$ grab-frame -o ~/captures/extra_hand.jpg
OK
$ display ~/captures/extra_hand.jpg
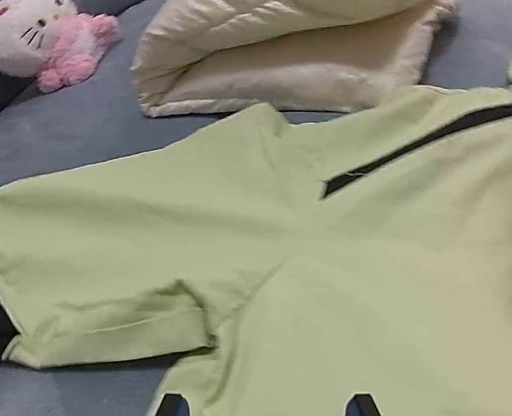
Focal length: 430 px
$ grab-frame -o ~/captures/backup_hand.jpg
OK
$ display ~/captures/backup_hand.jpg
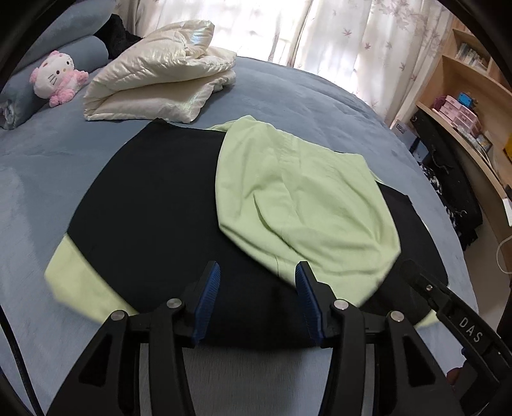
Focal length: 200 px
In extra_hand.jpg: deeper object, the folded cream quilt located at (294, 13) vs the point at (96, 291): The folded cream quilt located at (294, 13).
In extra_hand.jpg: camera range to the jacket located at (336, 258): 0.205 m.
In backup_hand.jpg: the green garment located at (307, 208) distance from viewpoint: 0.212 m.
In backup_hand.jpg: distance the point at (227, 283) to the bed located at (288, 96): 0.539 m.
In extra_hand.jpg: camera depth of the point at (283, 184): 0.256 m.
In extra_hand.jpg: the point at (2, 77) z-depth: 0.577 m.
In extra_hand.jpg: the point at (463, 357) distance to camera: 0.155 m.
